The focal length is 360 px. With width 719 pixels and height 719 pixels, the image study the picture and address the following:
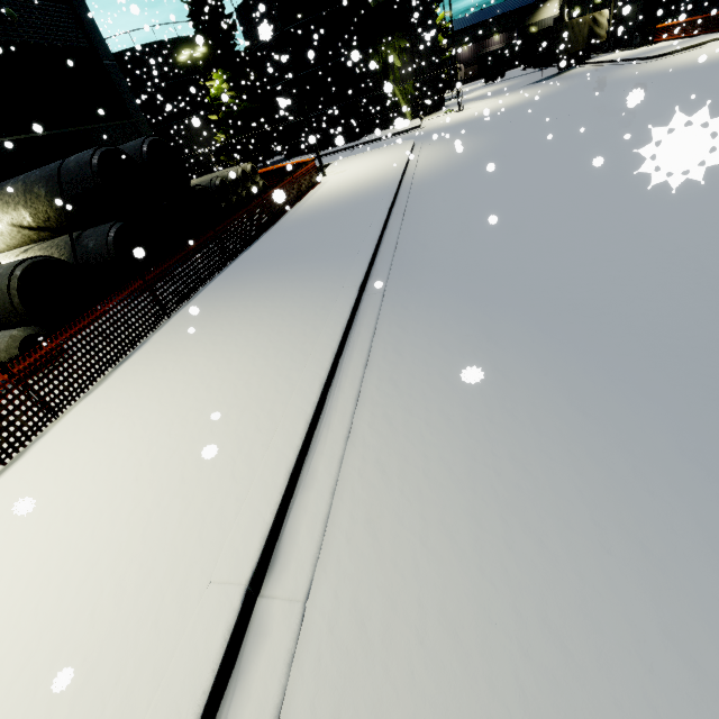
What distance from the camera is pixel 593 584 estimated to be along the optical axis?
2.38 meters

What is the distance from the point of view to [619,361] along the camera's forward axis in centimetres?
385

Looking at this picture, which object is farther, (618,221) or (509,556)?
(618,221)

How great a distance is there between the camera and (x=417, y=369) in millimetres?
4668

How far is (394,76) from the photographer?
31.8 meters

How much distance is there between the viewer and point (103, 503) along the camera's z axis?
382 centimetres

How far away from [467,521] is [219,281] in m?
8.33

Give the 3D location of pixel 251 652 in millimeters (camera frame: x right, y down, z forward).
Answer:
(-765, 2064, 2535)

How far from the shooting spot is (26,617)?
299 cm

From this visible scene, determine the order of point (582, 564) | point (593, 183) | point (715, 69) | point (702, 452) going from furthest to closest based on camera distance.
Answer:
point (715, 69) → point (593, 183) → point (702, 452) → point (582, 564)

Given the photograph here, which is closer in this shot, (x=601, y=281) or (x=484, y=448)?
(x=484, y=448)

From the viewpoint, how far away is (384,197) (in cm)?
1160

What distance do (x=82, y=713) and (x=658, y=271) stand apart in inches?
291

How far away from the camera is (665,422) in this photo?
10.3ft

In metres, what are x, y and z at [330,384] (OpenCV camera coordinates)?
(-0.38, 0.33, 4.73)

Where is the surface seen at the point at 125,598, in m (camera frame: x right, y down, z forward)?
(-1.89, 1.93, 2.90)

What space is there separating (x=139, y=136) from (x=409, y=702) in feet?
81.6

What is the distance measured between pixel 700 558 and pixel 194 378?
5.76 metres

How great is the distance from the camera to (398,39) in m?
30.6

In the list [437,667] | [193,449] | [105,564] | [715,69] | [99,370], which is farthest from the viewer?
[715,69]

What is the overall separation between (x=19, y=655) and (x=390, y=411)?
3.67 meters

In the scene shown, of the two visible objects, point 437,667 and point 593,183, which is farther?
point 593,183

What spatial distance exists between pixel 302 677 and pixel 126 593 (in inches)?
64.0
